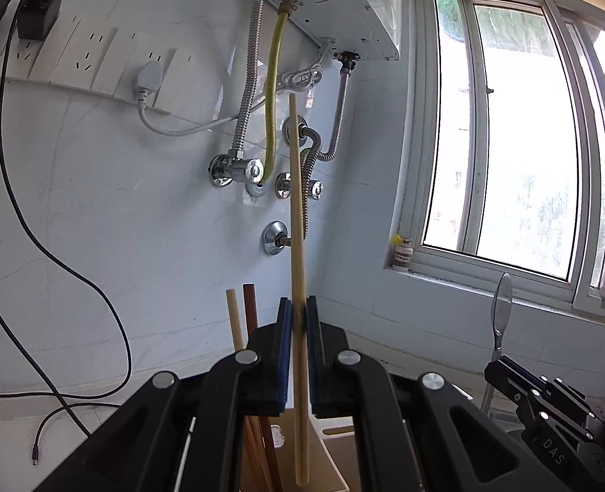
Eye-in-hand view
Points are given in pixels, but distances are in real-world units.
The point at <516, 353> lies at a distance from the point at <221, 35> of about 32 in.
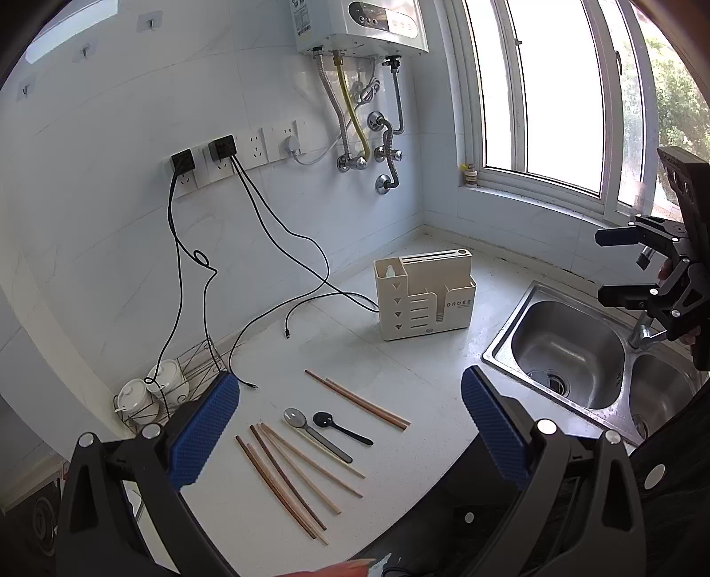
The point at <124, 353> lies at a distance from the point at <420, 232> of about 42 in.
